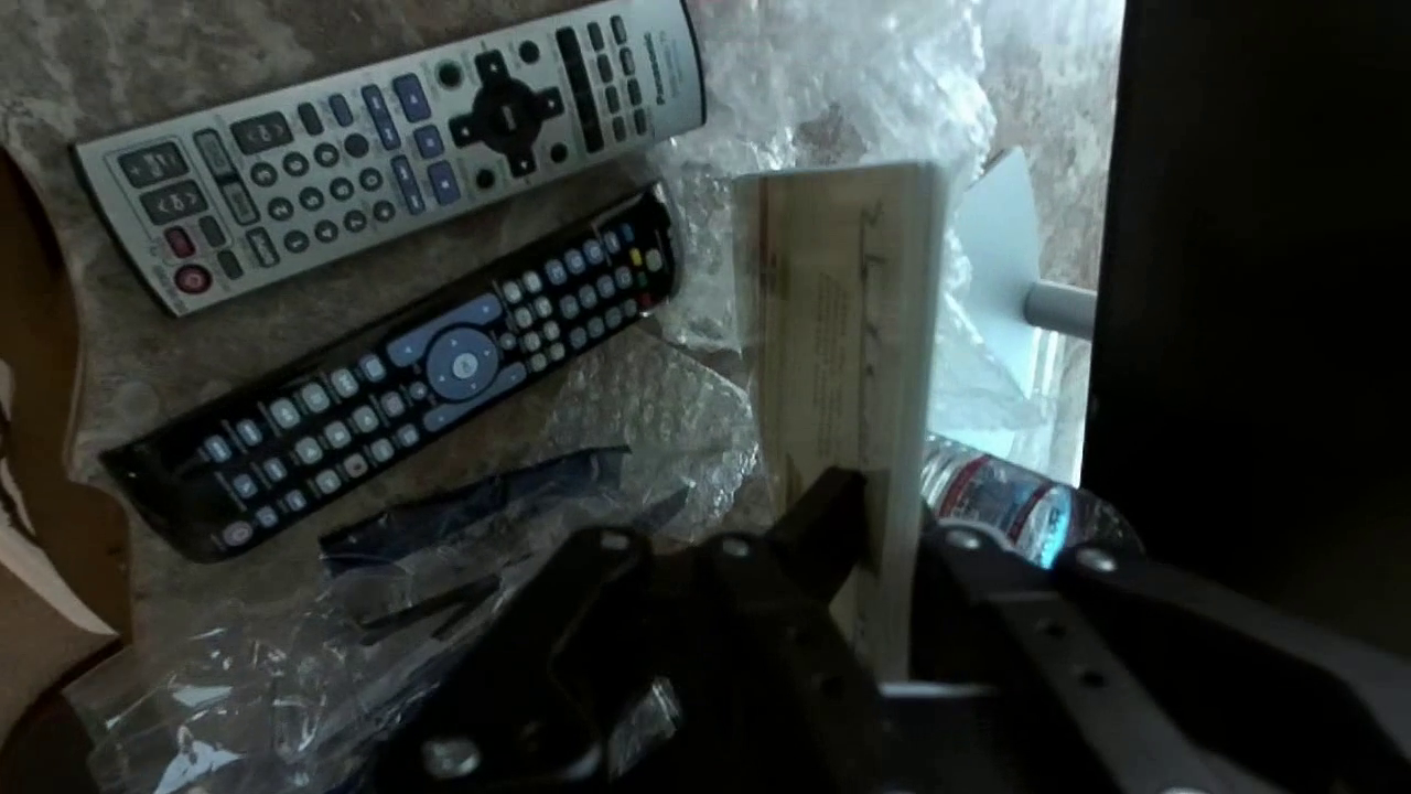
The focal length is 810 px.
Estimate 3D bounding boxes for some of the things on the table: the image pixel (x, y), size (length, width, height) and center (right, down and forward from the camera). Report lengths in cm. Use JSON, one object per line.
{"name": "black remote control", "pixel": [240, 468], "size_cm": [19.1, 4.4, 2.7], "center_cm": [-9.3, -1.5, 28.0]}

